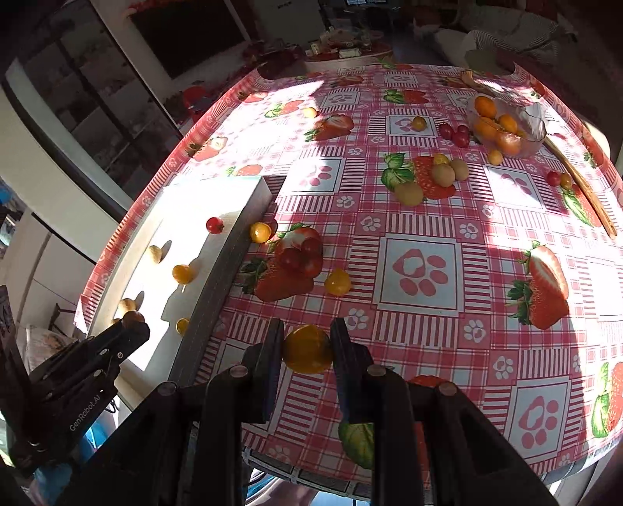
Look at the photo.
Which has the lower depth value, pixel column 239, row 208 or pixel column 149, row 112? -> Pixel column 239, row 208
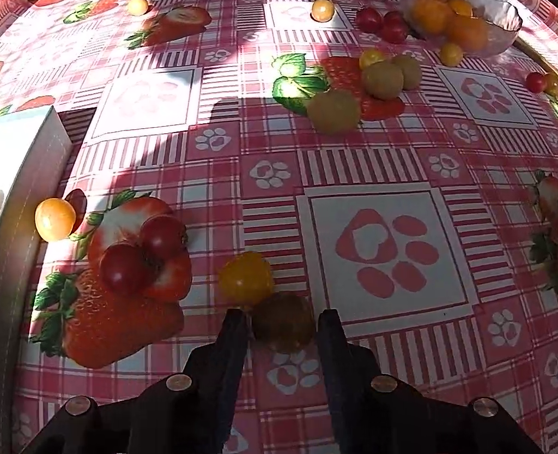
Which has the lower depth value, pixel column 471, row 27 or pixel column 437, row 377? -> Pixel column 437, row 377
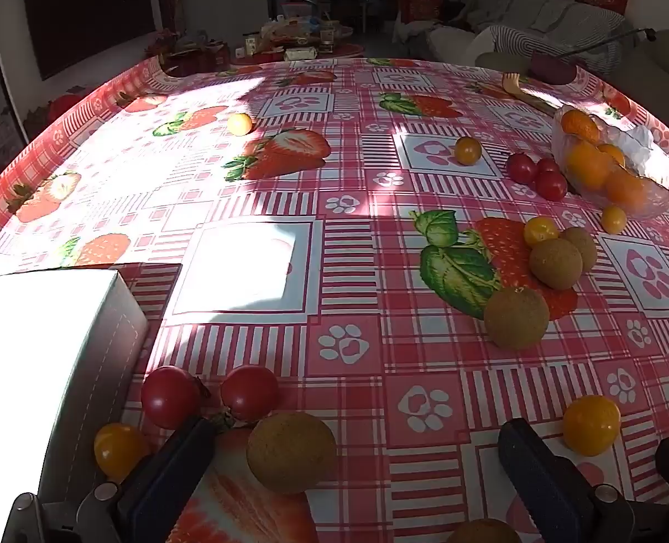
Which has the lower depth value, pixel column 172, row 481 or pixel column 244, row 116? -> Pixel column 172, row 481
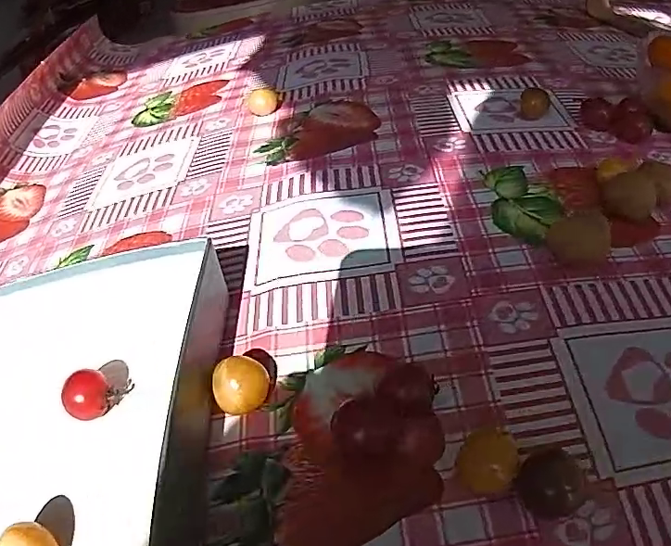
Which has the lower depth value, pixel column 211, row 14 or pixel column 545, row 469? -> Pixel column 545, row 469
